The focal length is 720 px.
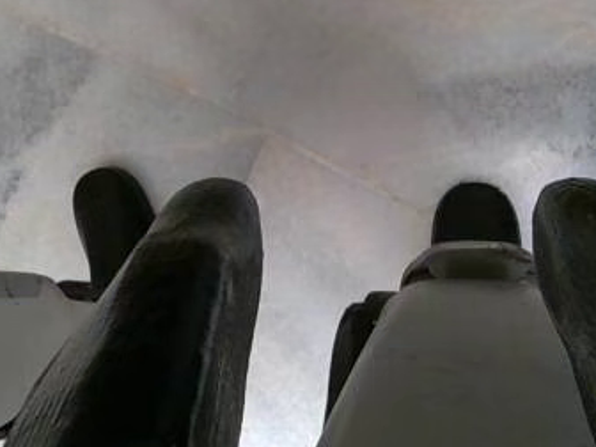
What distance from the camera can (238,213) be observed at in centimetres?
9.1

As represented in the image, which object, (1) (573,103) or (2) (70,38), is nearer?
(1) (573,103)

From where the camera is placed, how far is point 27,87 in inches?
26.66

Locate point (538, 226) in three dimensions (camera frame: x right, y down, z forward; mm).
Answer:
(35, 0, 105)

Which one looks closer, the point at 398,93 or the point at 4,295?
the point at 4,295

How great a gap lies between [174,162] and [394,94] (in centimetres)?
20.7

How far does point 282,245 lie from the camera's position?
2.080ft

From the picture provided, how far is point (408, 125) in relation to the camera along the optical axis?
0.605 meters

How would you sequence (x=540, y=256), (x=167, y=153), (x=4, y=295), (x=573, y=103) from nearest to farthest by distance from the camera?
(x=540, y=256) < (x=4, y=295) < (x=573, y=103) < (x=167, y=153)

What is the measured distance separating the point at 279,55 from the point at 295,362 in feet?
0.883

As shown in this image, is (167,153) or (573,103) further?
(167,153)

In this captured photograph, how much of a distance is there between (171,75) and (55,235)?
0.186m

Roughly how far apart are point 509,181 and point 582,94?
0.092 meters

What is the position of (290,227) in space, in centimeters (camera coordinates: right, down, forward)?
(-0.7, 0.3, 63.2)

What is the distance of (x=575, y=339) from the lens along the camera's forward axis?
3.51 inches

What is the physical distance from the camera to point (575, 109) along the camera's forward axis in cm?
57.7

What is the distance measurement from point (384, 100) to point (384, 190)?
0.078m

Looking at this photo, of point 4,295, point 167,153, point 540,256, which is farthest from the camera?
point 167,153

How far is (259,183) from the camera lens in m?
0.635

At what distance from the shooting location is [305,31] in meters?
0.619

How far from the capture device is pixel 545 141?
58.3 cm

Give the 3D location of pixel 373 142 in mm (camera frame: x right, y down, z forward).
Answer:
(64, -69, 612)

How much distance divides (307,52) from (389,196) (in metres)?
0.145
